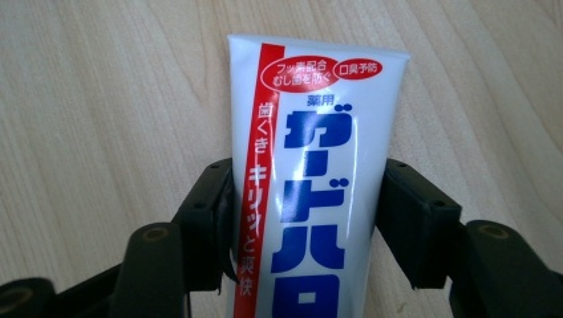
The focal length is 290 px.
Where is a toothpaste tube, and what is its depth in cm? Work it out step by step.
Position in the image: (315, 89)
Edges: (235, 176), (382, 176)
Apparent span = 382 − 235 = 147 px
Physical span ≈ 4.1 cm
Depth = focal length × physical span ÷ apparent span = 290 × 4.1 ÷ 147 = 8.1 cm
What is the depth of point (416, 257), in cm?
7.0
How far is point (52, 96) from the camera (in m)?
0.11
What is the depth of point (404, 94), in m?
0.11
